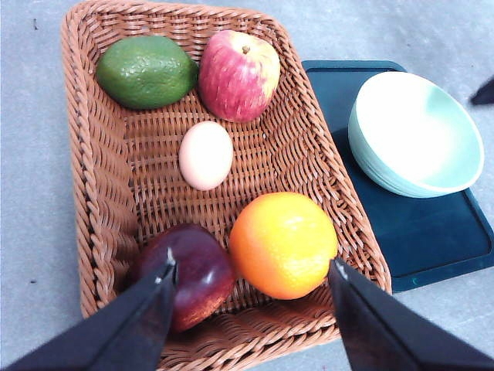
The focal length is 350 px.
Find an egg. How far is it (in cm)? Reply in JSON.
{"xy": [206, 154], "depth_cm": 27.2}
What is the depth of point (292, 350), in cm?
21.0
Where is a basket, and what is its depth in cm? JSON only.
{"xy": [87, 165], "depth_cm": 22.6}
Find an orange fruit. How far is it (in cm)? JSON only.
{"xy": [283, 244], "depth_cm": 23.2}
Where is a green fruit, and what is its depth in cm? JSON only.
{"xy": [145, 71], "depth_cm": 27.9}
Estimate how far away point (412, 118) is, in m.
0.398
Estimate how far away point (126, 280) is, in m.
0.220
